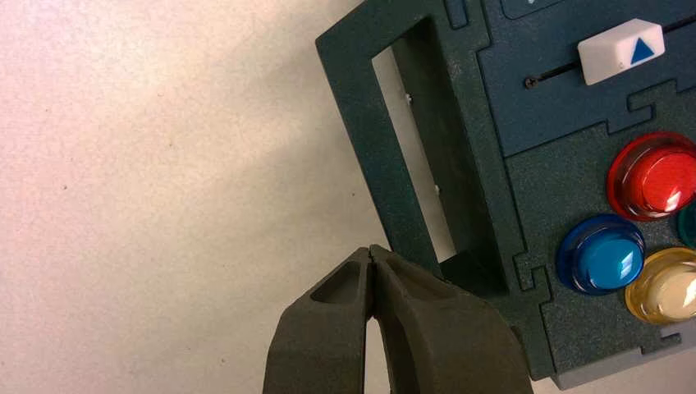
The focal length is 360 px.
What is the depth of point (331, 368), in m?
0.068
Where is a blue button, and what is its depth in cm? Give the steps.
Location: (603, 254)
Edges: (556, 254), (644, 254)
Size in pixels = 644 - 556 = 88 px
Actual size ≈ 3.0 cm
Distance from the camera = focal length · actual size / size in pixels = 360 · 3.0 / 88 = 12.3 cm
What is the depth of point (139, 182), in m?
0.205
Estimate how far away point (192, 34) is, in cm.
18.6
